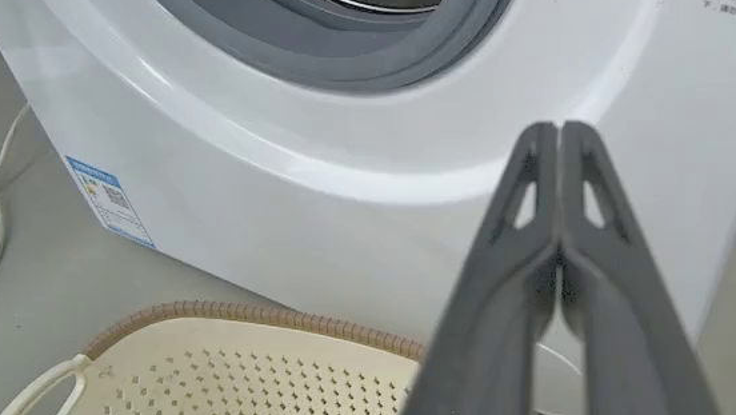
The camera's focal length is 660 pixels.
Operator: Find the depth of the spot at (243,232).
Robot: about 628 millimetres
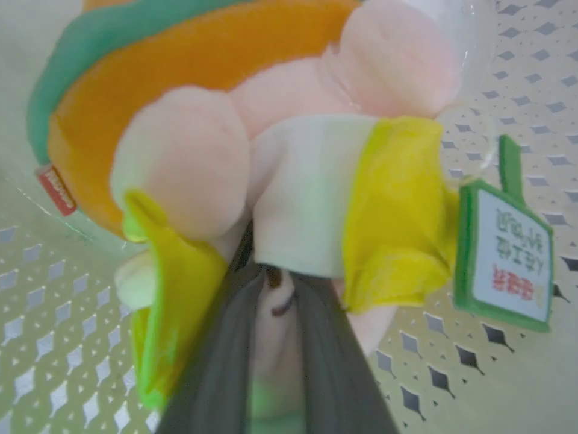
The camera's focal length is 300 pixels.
Operator: Find the depth of the spot at (55,364).
Robot: about 109 millimetres
